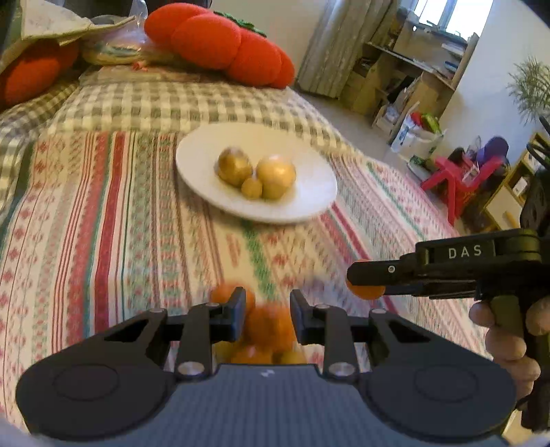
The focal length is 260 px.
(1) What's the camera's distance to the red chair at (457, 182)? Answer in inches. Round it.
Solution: Close to 38 in.
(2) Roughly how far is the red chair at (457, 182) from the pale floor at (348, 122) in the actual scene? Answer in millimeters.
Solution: That's roughly 957 mm.
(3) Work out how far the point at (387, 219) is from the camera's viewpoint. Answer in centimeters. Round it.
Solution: I'd say 37 cm.
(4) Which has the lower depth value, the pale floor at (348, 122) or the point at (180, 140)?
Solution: Should be the point at (180, 140).
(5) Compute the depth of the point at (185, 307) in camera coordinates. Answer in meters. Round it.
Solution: 0.20 m.
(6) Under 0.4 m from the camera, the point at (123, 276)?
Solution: yep
